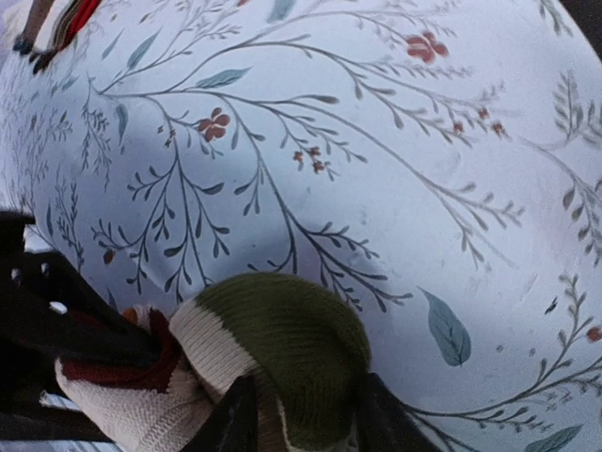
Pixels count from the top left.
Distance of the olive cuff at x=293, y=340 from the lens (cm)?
8.0 centimetres
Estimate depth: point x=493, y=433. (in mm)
76 millimetres
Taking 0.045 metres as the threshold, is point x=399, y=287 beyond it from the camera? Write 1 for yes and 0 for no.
1
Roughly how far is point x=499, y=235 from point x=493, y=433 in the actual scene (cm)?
6.5 centimetres
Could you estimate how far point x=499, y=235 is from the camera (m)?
0.083 metres
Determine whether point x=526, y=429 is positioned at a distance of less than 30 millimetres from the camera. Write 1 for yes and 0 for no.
0
